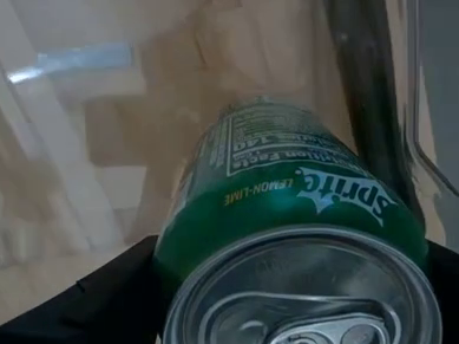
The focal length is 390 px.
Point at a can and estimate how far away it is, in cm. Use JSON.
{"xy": [292, 248], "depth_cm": 6.9}
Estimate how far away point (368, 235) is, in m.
0.067
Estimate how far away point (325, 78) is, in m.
0.190
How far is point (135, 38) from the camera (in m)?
0.174
